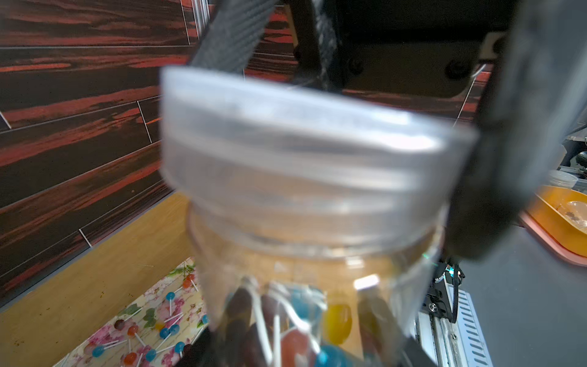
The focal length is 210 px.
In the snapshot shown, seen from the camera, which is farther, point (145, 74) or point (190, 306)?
point (145, 74)

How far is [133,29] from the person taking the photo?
48.6 cm

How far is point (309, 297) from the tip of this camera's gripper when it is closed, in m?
0.04

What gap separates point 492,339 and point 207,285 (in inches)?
20.81

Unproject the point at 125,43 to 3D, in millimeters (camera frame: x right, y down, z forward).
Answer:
(-407, -310, 476)

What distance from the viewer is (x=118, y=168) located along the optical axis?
51.2 cm

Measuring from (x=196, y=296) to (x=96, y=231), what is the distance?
1.056ft

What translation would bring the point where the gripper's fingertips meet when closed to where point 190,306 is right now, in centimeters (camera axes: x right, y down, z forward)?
(-20.8, 16.2, 29.2)

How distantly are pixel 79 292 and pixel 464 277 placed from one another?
793 millimetres

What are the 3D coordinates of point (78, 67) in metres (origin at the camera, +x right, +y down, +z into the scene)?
(-0.444, -0.221, 0.409)

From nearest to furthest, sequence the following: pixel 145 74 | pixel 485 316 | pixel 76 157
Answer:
pixel 485 316 < pixel 76 157 < pixel 145 74

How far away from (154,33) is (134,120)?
0.703ft

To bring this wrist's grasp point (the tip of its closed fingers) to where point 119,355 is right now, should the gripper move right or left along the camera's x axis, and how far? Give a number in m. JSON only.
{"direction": "left", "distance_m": 0.285}

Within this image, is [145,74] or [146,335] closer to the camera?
[146,335]

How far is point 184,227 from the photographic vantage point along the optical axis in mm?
544

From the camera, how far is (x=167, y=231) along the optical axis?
0.53 m

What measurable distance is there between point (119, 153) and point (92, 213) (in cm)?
14.3

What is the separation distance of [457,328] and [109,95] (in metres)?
0.85

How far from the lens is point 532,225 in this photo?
23.26 inches

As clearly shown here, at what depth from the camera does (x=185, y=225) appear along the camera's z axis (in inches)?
21.72

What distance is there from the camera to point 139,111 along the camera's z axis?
53.4 cm

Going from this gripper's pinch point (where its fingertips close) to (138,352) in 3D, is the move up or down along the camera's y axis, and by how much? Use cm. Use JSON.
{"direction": "down", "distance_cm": 19.7}

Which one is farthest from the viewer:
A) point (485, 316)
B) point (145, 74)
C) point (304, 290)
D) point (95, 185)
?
point (145, 74)

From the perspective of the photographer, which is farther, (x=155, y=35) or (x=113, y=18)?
(x=155, y=35)

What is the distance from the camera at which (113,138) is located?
0.49 m

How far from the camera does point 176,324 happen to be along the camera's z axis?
0.36 m

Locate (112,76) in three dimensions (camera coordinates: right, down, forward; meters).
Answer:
(-0.427, -0.231, 0.465)
